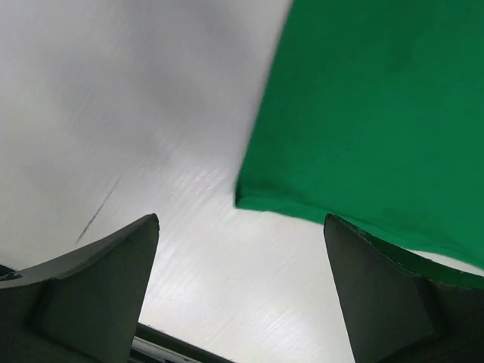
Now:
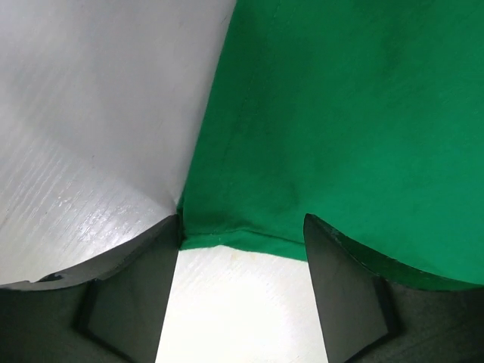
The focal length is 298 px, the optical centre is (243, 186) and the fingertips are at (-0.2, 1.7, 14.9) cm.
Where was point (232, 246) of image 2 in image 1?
[279, 211]
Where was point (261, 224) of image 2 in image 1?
[303, 194]
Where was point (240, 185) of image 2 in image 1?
[288, 159]
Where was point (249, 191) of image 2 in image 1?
[294, 164]
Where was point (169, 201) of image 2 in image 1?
[232, 171]
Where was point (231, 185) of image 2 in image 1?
[280, 158]
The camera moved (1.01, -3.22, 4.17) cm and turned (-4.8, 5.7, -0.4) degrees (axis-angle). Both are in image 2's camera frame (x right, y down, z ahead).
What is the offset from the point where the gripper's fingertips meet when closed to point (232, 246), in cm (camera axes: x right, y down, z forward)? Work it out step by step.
In image 1: (279, 211)
Lens distortion: small
Corrected for the turn = (279, 211) rotated by (4.8, -5.7, 0.4) degrees = (249, 186)
Disparity in y = 186 - 246 = -60 px
Pixels from centre = 186 - 186 = 0 px
Depth = (focal length × move down - pixels from centre × move ahead) / disparity = (298 × (-3.22) - 0 × 4.17) / (-60) = (-959.56 - 0) / (-60) = -959.56 / (-60) = 16.0 cm
Right of the camera = (x - centre x) × depth / focal length = (232 - 243) × 16.0 / 298 = -0.6 cm
Down from the camera = (y - centre y) × depth / focal length = (246 - 186) × 16.0 / 298 = 3.2 cm
From the fingertips = (right, down, depth) - fingertips = (-0.6, 3.2, 16.0) - (-0.2, 1.7, 14.9) = (-0.4, 1.5, 1.1) cm
Between the fingers? maybe
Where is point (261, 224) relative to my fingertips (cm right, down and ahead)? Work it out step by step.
In image 1: (303, 194)
Lens distortion: small
Corrected for the turn = (303, 194) rotated by (4.8, -5.7, 0.4) degrees = (273, 169)
Disparity in y = 169 - 224 = -55 px
Pixels from centre = 169 - 186 = -17 px
Depth = (focal length × move down - pixels from centre × move ahead) / disparity = (298 × (-3.22) - (-17) × 4.17) / (-55) = (-959.56 - (-70.89)) / (-55) = -888.67 / (-55) = 16.2 cm
Right of the camera = (x - centre x) × depth / focal length = (261 - 243) × 16.2 / 298 = 1.0 cm
Down from the camera = (y - centre y) × depth / focal length = (224 - 186) × 16.2 / 298 = 2.1 cm
From the fingertips = (right, down, depth) - fingertips = (1.0, 2.1, 16.2) - (-0.2, 1.7, 14.9) = (1.2, 0.4, 1.3) cm
Between the fingers? maybe
